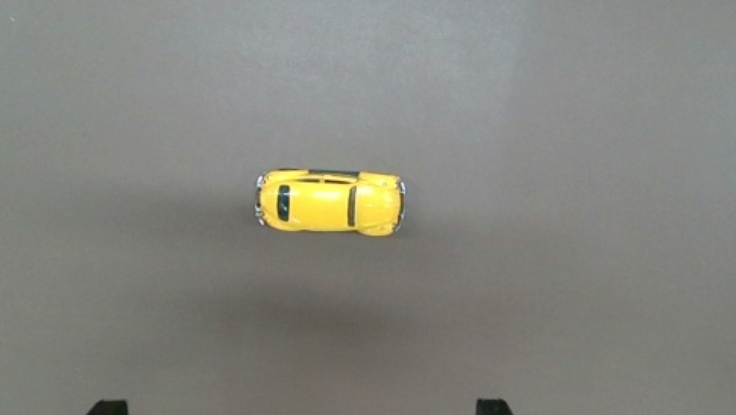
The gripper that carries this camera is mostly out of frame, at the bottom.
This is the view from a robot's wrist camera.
the yellow beetle car camera depth (cm): 41.8
Camera frame vertical offset sign from the gripper's centerline for the yellow beetle car: up
the yellow beetle car left/right of gripper: left
